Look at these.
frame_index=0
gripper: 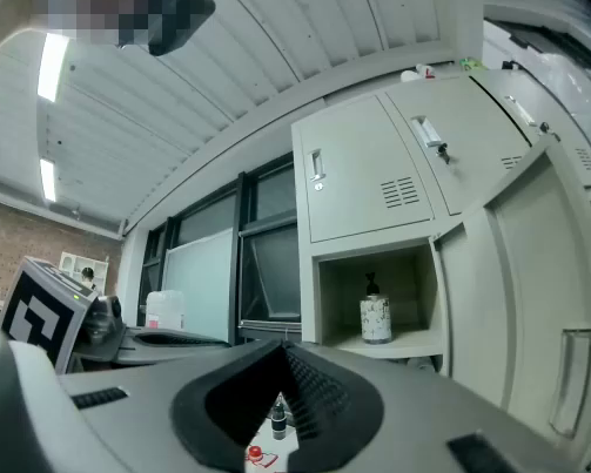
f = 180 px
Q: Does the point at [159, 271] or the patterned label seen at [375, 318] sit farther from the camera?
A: the point at [159, 271]
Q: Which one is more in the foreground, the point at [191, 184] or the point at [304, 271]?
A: the point at [304, 271]
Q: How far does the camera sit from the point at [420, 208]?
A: 0.31 m
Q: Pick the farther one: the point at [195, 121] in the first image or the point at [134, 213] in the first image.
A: the point at [134, 213] in the first image
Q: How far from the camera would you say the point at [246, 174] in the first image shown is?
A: 1.77 m
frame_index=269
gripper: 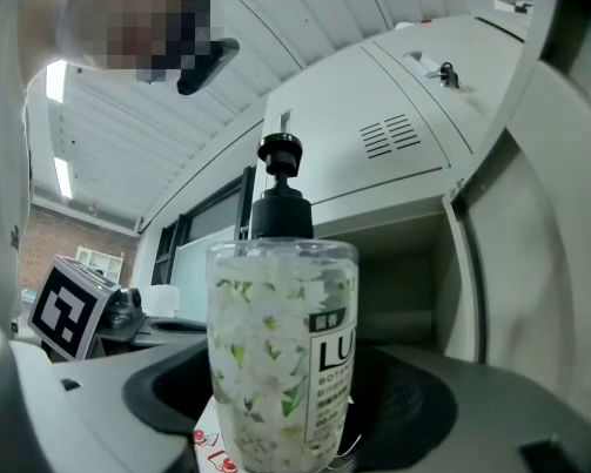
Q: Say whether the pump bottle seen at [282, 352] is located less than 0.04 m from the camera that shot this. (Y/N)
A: N
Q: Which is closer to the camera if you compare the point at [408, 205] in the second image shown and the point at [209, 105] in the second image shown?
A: the point at [408, 205] in the second image shown
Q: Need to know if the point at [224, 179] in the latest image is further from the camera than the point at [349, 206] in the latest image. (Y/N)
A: Y
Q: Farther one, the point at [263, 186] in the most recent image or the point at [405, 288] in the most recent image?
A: the point at [405, 288] in the most recent image
